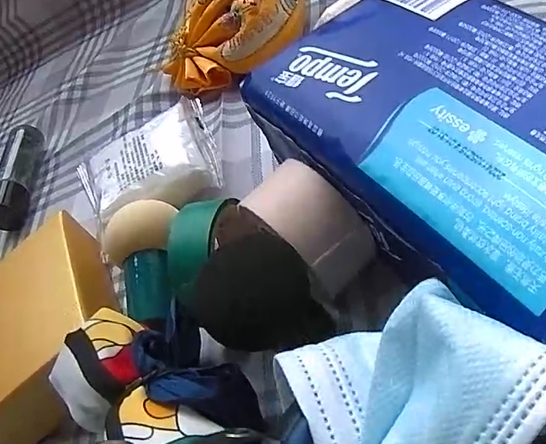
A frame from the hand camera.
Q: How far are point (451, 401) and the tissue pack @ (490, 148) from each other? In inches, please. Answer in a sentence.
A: I'd say 3.4 inches.
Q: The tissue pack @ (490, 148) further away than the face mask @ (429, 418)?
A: yes
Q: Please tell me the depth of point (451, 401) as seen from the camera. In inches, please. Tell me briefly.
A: Approximately 3.9 inches.
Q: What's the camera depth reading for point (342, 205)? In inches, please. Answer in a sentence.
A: I'd estimate 7.6 inches.
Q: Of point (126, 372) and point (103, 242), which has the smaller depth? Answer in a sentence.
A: Point (126, 372) is closer to the camera.
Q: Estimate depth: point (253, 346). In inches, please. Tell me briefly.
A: Depth: 7.3 inches.
